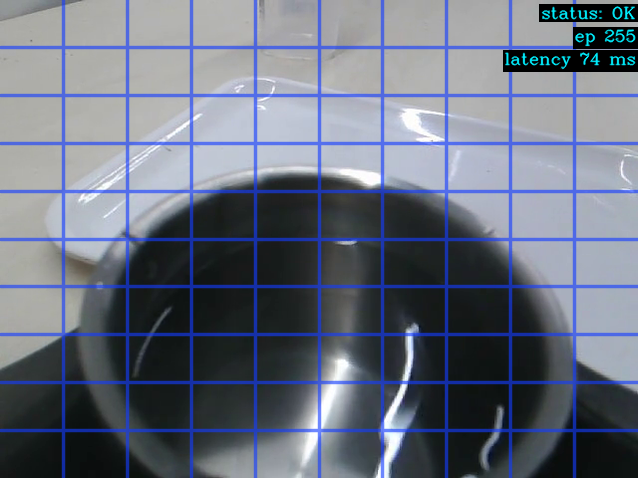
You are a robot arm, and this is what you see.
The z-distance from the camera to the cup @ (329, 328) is 12 cm.
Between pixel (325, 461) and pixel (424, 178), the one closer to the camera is pixel (325, 461).
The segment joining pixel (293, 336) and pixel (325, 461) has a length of 3 cm.
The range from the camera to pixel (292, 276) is 11 cm.
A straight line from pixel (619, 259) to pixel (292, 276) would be 16 cm long.
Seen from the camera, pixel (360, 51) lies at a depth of 41 cm.
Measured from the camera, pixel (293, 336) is 12 cm away.
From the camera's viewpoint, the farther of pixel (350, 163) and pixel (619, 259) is pixel (350, 163).
